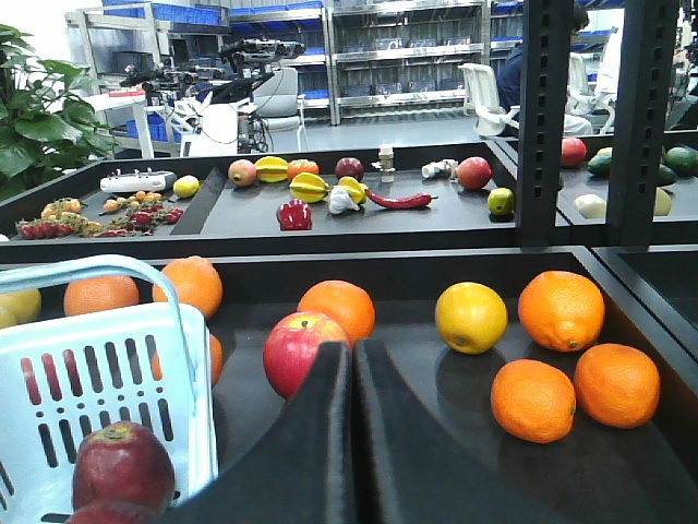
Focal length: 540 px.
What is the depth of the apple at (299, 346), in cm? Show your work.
Real size ~ 9.0 cm
Edges: (266, 374), (332, 319)
Apparent size = sqrt((332 - 266)**2 + (374 - 319)**2) = 86 px
Distance from the camera = focal length * real size / apparent size = 540 * 9.0 / 86 = 56.5 cm
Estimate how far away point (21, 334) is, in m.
0.45
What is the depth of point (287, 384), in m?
0.55
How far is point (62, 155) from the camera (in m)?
2.33
